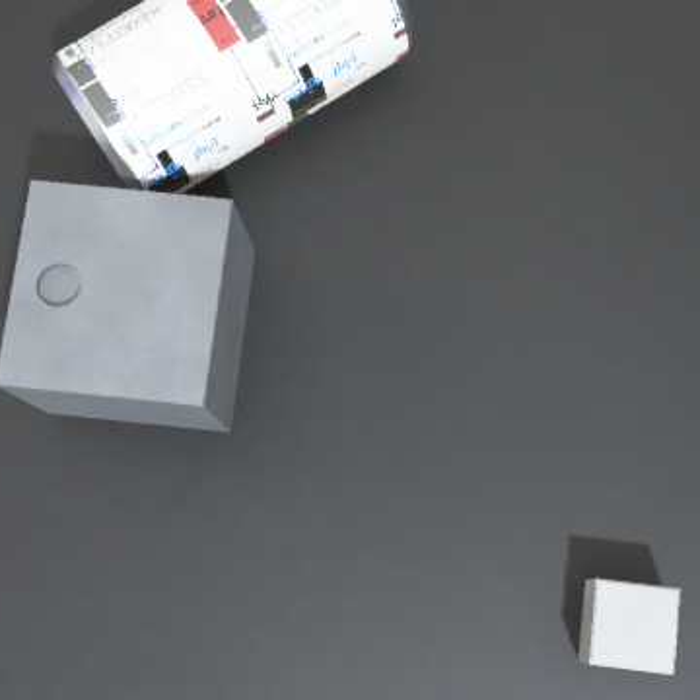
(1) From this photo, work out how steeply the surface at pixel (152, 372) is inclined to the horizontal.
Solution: 0 degrees
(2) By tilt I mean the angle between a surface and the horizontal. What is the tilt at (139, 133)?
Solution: 36 degrees
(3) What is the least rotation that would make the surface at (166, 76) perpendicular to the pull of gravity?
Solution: 16 degrees
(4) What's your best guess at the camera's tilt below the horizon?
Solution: 78 degrees
